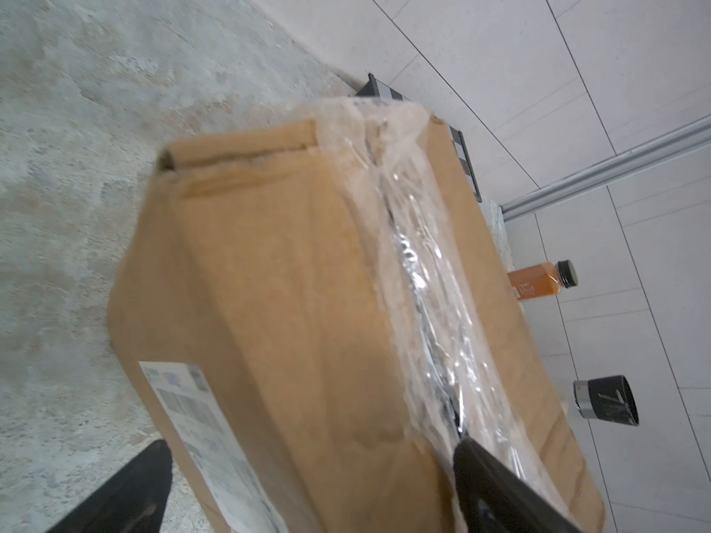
The left/right displacement of the box at [291, 300] relative to the tool tip is 4 mm left.
The depth of the box at [291, 300] is 73 mm.
